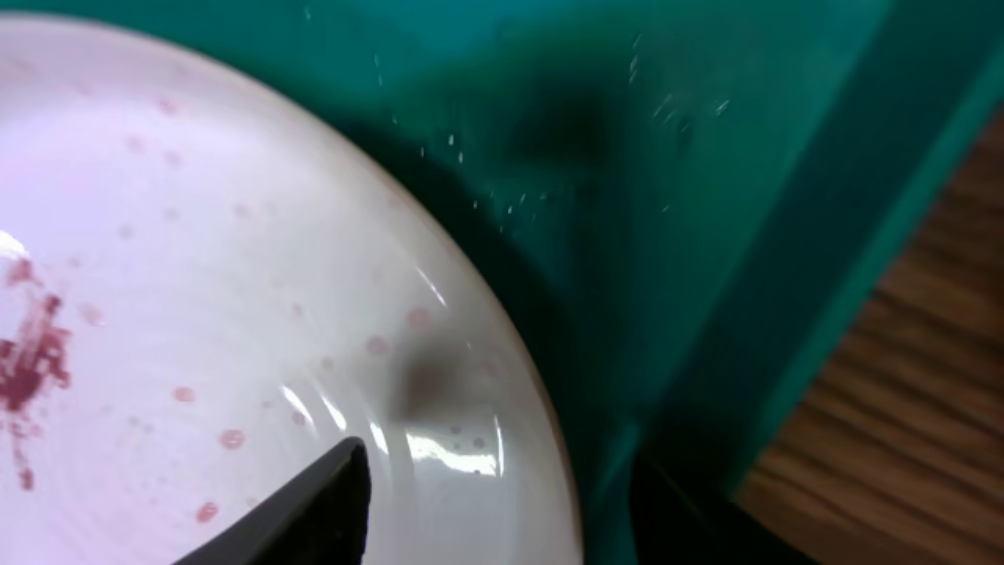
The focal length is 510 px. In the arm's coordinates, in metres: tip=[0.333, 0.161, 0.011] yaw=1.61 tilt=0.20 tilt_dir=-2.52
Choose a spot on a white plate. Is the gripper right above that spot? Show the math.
White plate: pixel (280, 320)
Where the gripper would land: (502, 438)
Gap right in the picture ≈ -0.047 m
Gap up in the picture ≈ 0.023 m
Picture right, in the arm's axes = (cos(yaw), sin(yaw)) = (cos(1.61), sin(1.61)) = (-0.039, 0.999)
Picture up, in the arm's axes = (-sin(yaw), cos(yaw)) = (-0.999, -0.039)
Move = gap right × picture right + gap up × picture up = -0.047 × (-0.039, 0.999) + 0.023 × (-0.999, -0.039) = (-0.021, -0.048) m
Goal = tip + move = (0.333, 0.161) + (-0.021, -0.048) = (0.312, 0.113) m
Distance to move = √((-0.021)² + (-0.048)²) = 0.052 m
Lined up (within 0.02 m)? 0.052 ≥ 0.02, so no
